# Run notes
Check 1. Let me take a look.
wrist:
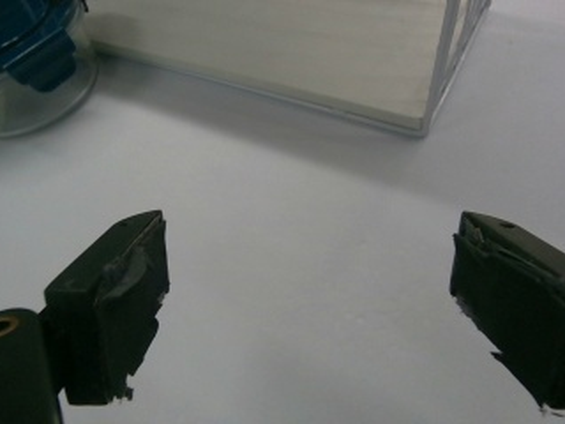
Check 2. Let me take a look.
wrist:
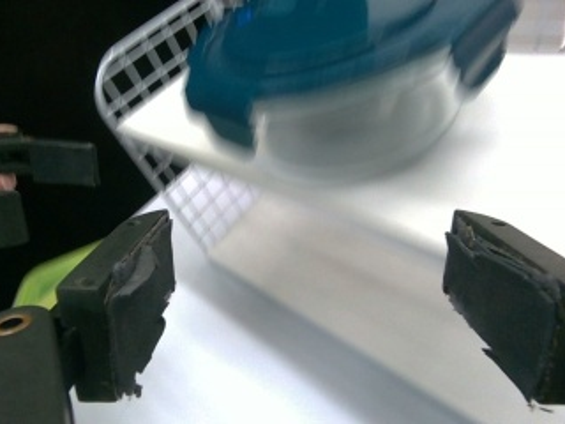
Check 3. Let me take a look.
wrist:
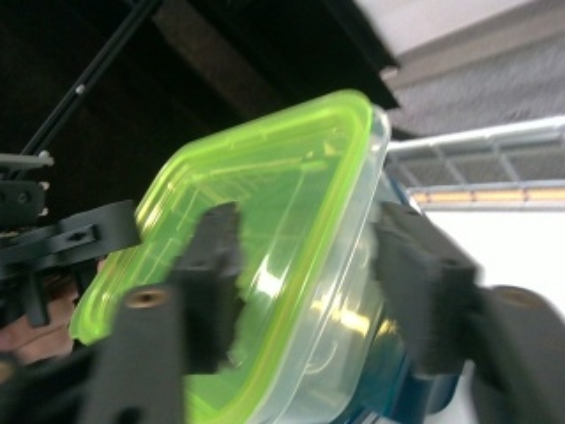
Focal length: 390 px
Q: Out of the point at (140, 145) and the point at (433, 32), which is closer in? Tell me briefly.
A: The point at (140, 145) is nearer.
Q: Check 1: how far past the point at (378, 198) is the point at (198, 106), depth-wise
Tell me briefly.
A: About 2.8 in further away.
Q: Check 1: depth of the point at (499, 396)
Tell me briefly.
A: About 6.5 in from the camera.
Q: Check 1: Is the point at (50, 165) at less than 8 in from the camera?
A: No.
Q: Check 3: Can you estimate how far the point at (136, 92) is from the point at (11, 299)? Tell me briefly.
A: Around 44.9 in, point to point.
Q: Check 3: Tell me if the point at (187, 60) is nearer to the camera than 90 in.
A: Yes.
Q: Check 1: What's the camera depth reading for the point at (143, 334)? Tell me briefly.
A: Estimated at 3.1 in.
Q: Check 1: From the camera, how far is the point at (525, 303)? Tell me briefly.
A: I'd estimate 2.8 in.
